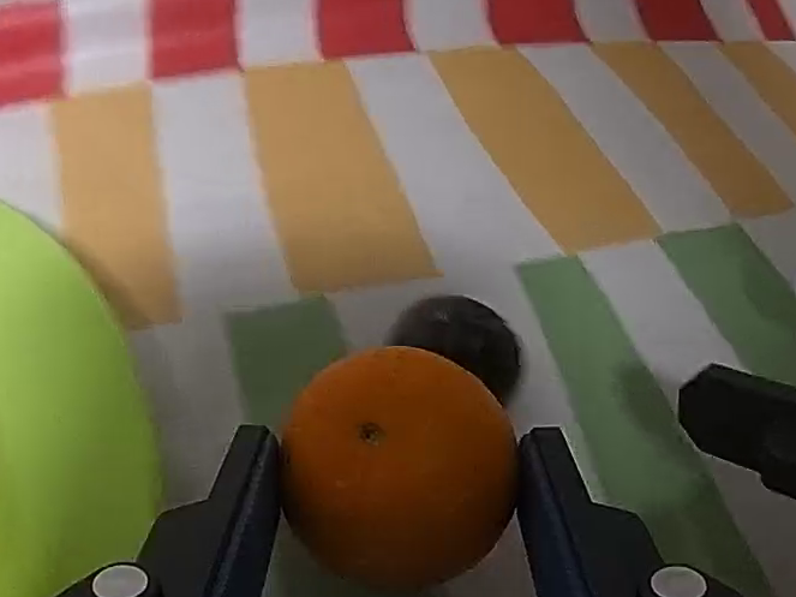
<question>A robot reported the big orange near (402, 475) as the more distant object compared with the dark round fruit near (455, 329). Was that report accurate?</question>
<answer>No</answer>
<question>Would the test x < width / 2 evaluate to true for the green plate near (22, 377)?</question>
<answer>Yes</answer>
